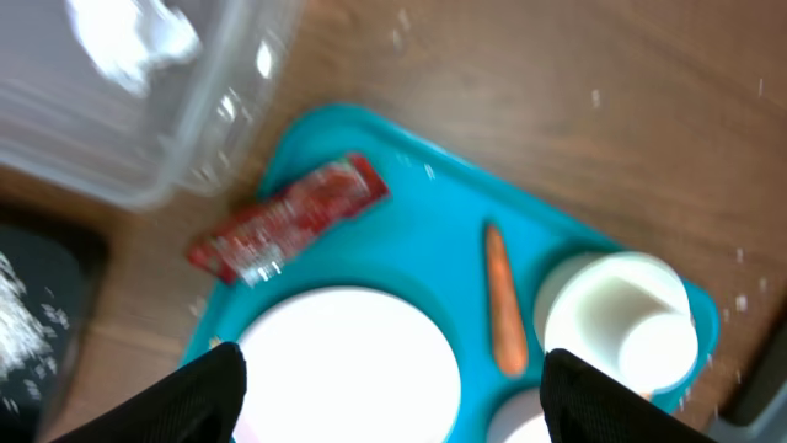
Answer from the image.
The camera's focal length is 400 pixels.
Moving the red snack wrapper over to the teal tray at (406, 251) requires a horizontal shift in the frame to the right.
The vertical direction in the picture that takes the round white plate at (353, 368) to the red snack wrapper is up.
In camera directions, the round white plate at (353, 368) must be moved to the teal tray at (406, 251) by 4.3 centimetres right, 9.7 centimetres up and 1.0 centimetres back.
